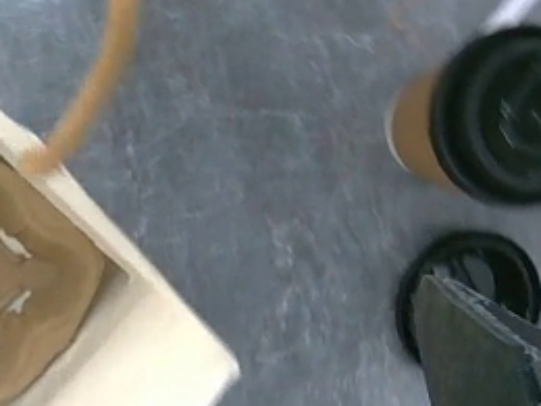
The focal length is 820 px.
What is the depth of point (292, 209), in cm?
46.3
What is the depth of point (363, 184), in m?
0.470
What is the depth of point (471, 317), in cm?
12.4
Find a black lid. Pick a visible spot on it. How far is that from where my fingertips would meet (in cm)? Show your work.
Where the fingertips would meet: pixel (189, 309), depth ≈ 14.9 cm
Black lid: pixel (521, 121), depth ≈ 37.3 cm
Forward = object depth - fingertip depth = 37.3 - 14.9 = 22.4 cm
Right of the fingertips ≈ 14.9 cm
Down from the fingertips ≈ -5.5 cm
Distance = √(forward² + right² + down²) = √(22.4² + 14.9² + (-5.5)²) = 27.5 cm
